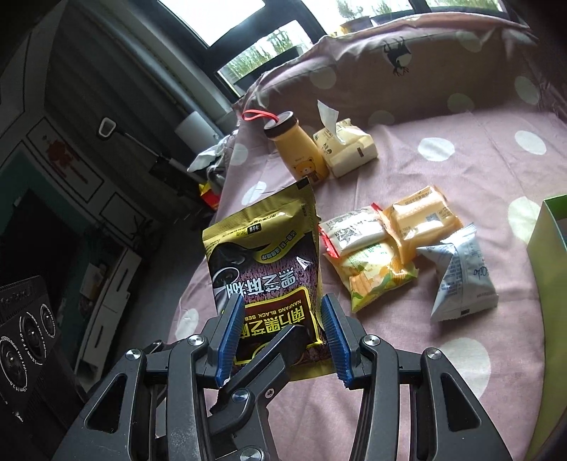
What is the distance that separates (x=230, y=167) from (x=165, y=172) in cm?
78.9

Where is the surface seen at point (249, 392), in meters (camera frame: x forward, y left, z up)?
(0.065, 0.012, -0.055)

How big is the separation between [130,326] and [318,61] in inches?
82.55

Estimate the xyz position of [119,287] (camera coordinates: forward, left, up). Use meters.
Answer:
(1.536, 1.446, -0.401)

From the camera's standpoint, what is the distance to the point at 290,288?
4.88 inches

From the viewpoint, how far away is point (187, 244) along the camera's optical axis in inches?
63.65

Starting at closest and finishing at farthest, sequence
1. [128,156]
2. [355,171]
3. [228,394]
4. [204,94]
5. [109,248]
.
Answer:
1. [228,394]
2. [355,171]
3. [204,94]
4. [128,156]
5. [109,248]

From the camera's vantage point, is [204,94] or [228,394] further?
[204,94]

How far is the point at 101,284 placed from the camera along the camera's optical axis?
1.456m

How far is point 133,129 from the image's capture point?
3.555 ft

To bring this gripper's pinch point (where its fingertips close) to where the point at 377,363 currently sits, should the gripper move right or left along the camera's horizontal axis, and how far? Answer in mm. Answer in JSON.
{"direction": "right", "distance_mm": 32}

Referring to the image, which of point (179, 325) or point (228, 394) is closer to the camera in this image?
point (228, 394)

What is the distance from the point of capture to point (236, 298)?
0.109 metres

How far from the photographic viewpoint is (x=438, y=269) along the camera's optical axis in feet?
0.538

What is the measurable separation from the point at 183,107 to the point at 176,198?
3.317 feet

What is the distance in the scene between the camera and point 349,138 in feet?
1.055

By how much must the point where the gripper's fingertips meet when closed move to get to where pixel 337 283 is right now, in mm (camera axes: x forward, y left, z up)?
(119, -65, -12)

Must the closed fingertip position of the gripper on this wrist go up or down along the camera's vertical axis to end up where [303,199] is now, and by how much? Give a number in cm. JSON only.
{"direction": "up", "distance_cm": 6.4}

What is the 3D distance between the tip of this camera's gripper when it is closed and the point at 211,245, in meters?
0.062

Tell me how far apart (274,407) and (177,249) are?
5.707 ft

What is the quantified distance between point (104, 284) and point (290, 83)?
79.59 inches

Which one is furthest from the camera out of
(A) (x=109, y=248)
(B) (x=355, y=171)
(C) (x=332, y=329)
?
(A) (x=109, y=248)

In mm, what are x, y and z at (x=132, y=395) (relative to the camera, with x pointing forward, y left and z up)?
(43, 46, -48)

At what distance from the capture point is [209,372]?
0.207 ft

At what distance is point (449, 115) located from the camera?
282mm

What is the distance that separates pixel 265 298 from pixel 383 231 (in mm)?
174

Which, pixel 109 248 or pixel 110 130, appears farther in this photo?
pixel 109 248
